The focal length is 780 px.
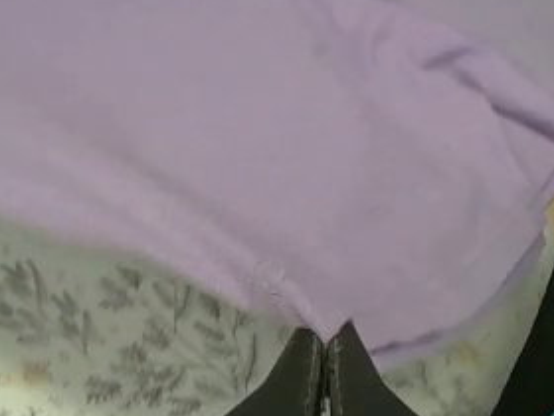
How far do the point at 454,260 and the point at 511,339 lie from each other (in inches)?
2.00

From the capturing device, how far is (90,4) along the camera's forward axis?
0.46 m

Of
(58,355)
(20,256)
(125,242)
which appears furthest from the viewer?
(20,256)

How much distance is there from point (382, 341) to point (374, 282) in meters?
0.03

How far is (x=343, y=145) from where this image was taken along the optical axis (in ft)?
1.43

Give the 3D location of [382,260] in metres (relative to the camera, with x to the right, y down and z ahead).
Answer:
(0.056, 0.027, 0.403)

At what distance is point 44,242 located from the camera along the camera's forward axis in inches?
16.92

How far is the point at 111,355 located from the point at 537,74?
29.0cm

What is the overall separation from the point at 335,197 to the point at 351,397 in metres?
0.32

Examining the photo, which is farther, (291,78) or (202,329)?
(291,78)

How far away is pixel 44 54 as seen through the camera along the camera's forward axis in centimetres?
42.8

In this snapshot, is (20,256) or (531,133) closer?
(20,256)

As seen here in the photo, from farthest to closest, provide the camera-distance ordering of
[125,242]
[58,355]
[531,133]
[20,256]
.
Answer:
[531,133] > [20,256] > [58,355] > [125,242]

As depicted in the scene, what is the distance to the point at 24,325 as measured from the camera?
0.41 meters

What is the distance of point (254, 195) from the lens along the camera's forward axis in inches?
15.98

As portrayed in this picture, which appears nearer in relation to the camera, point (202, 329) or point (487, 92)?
point (202, 329)

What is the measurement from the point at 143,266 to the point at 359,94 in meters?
0.16

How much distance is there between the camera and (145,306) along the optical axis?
0.41m

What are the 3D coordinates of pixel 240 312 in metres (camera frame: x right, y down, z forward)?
(-0.019, 0.055, 0.408)

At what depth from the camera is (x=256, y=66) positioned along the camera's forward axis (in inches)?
17.84

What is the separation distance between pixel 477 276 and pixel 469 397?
0.207 feet

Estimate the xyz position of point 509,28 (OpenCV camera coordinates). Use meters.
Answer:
(0.135, -0.104, 0.445)

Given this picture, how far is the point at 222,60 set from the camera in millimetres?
450
